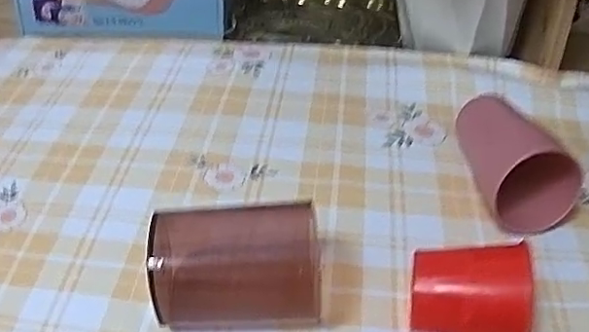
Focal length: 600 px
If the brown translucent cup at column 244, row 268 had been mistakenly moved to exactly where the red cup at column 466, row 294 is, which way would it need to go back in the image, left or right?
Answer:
Left
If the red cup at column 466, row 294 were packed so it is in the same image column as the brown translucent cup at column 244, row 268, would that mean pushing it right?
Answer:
No
